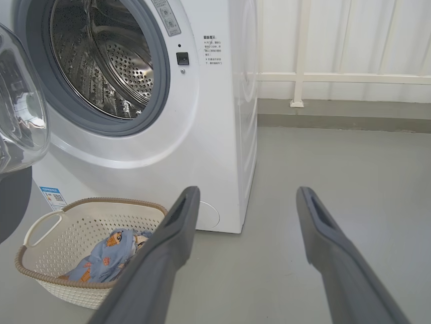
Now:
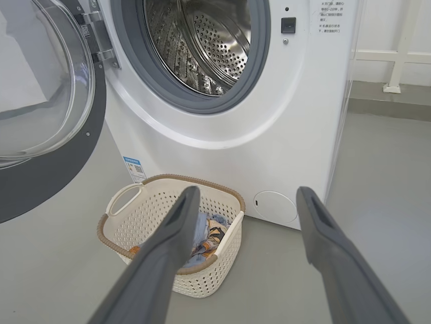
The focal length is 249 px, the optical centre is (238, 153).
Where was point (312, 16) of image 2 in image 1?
[199, 51]
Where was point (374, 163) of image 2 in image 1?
[285, 167]
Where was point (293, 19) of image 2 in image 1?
[185, 54]
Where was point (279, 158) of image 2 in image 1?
[193, 170]
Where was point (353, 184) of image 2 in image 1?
[268, 187]
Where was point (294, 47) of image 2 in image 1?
[190, 75]
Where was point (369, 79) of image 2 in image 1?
[279, 97]
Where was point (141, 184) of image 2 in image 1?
[61, 211]
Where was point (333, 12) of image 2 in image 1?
[214, 49]
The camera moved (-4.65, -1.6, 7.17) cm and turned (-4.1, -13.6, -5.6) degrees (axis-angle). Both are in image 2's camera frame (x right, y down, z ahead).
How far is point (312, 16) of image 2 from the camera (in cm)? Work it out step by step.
In image 1: (199, 51)
Lens distortion: small
Corrected for the turn = (199, 51) rotated by (4.1, 13.6, 5.6) degrees = (269, 29)
Shift in x = 269 - 312 = -43 px
Pixels from centre = 269 - 238 = 31 px
Depth = (focal length * move right - pixels from centre * move ahead) / shift = (249 * (-4.65) - 31 * 7.17) / (-43) = (-1157.85 - 222.27) / (-43) = -1380.12 / (-43) = 32.1 cm
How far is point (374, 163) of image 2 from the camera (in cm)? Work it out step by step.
In image 1: (285, 167)
Lens distortion: small
Corrected for the turn = (285, 167) rotated by (4.1, 13.6, 5.6) degrees = (349, 157)
Shift in x = 349 - 374 = -25 px
Pixels from centre = 349 - 238 = 111 px
Depth = (focal length * move right - pixels from centre * move ahead) / shift = (249 * (-4.65) - 111 * 7.17) / (-25) = (-1157.85 - 795.87) / (-25) = -1953.72 / (-25) = 78.1 cm
